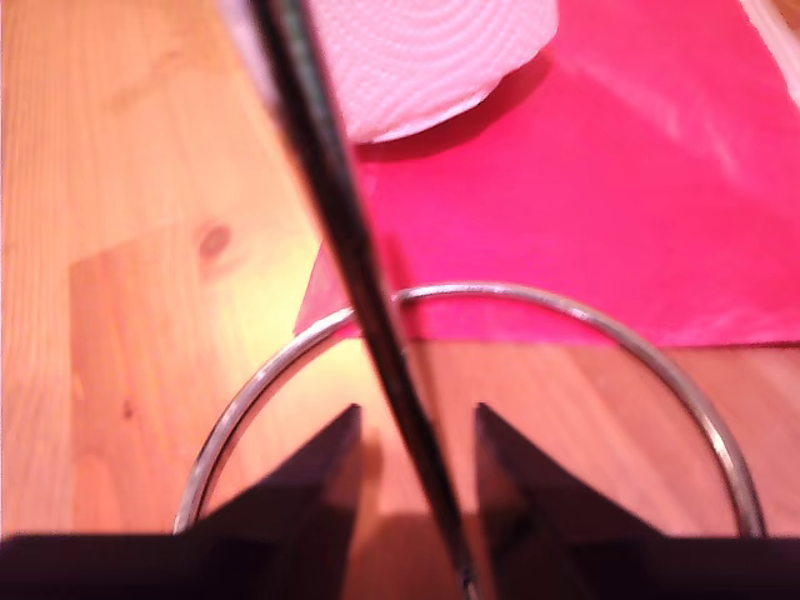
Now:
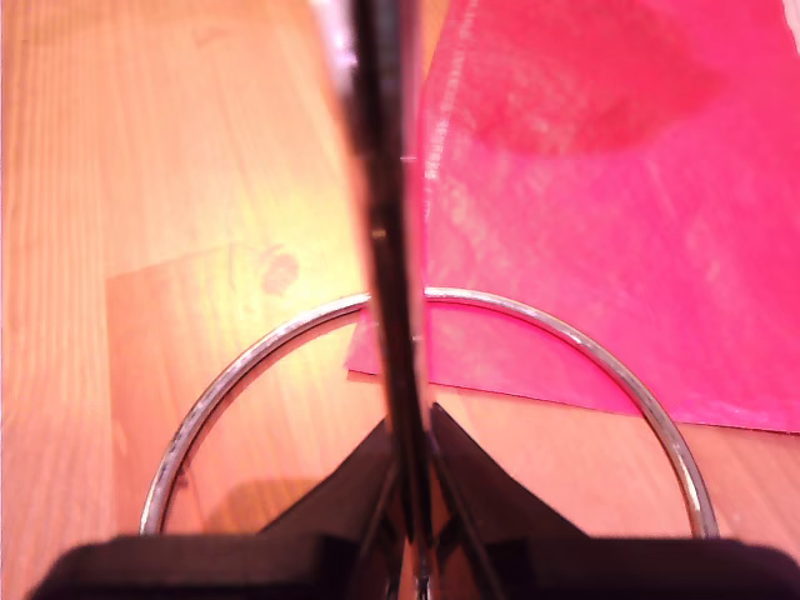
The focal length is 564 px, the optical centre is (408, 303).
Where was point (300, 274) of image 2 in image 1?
[233, 242]
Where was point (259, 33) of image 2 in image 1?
[206, 53]
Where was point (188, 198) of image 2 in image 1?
[140, 193]
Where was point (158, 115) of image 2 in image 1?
[117, 131]
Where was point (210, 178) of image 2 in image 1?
[159, 175]
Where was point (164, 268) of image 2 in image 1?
[118, 251]
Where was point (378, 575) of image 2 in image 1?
on the gripper
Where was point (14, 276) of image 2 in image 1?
out of view
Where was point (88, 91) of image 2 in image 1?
[59, 120]
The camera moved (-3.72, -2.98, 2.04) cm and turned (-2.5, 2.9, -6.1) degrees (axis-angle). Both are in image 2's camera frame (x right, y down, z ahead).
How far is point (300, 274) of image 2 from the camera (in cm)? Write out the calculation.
Same point in image 1: (233, 242)
Lens distortion: small
Without the rotation = (233, 242) rotated by (2.5, -2.9, 6.1) degrees = (209, 195)
Shift in x = 209 − 300 = -91 px
Pixels from centre = 209 − 408 = -199 px
Depth = (focal length × move right − pixels from centre × move ahead) / shift = (564 × (-3.72) − (-199) × 2.04) / (-91) = (-2098.08 − (-405.96)) / (-91) = -1692.12 / (-91) = 18.6 cm
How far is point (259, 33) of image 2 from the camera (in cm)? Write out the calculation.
Same point in image 1: (206, 53)
Lens distortion: small
Without the rotation = (206, 53) rotated by (2.5, -2.9, 6.1) degrees = (199, -5)
Shift in x = 199 − 259 = -60 px
Pixels from centre = 199 − 408 = -209 px
Depth = (focal length × move right − pixels from centre × move ahead) / shift = (564 × (-3.72) − (-209) × 2.04) / (-60) = (-2098.08 − (-426.36)) / (-60) = -1671.72 / (-60) = 27.9 cm
